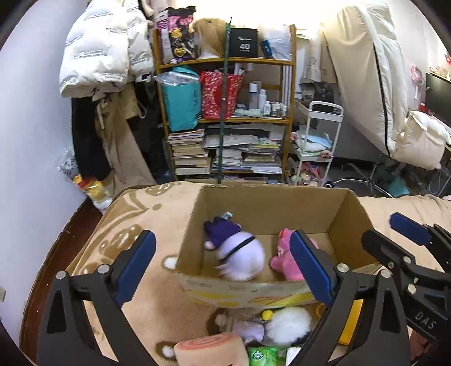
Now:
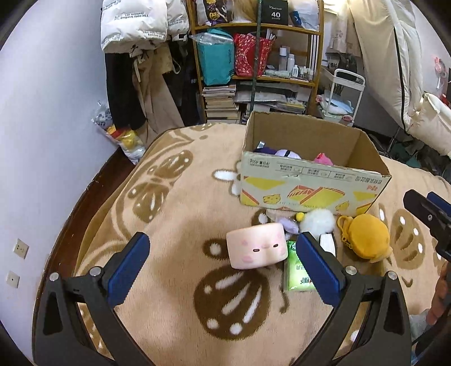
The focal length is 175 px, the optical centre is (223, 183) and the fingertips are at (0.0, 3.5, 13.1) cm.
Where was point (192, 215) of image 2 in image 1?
[138, 319]
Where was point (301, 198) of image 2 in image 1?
[266, 302]
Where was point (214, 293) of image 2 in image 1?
out of view
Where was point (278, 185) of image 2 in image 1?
[233, 297]
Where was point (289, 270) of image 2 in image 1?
out of view
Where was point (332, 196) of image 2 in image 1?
[307, 296]
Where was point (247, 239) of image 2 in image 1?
[196, 363]
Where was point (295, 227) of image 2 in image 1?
[259, 333]
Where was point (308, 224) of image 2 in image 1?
[275, 330]
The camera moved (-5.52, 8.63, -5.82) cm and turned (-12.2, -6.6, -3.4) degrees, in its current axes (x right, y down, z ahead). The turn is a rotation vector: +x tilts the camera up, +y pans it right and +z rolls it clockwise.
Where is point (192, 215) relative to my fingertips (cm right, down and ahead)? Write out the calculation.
Match in image 1: (138, 319)
Lens distortion: too large to triangulate
Depth: about 28.9 cm
Right of the camera: about -5.3 cm
Down from the camera: about 5.4 cm
From the fingertips = (right, down, depth) - fingertips = (-5.3, 5.4, 28.9) - (0.0, 3.5, 13.1) = (-5.3, 1.9, 15.8) cm
Would closing now pinch that exact spot? no
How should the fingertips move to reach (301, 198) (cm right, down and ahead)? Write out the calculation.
Match in image 1: (266, 302)
Lens distortion: too large to triangulate
Depth: about 24.9 cm
Right of the camera: about 12.0 cm
Down from the camera: about 2.3 cm
From the fingertips = (right, down, depth) - fingertips = (12.0, 2.3, 24.9) - (0.0, 3.5, 13.1) = (12.0, -1.2, 11.8) cm
Would closing now pinch that exact spot? no
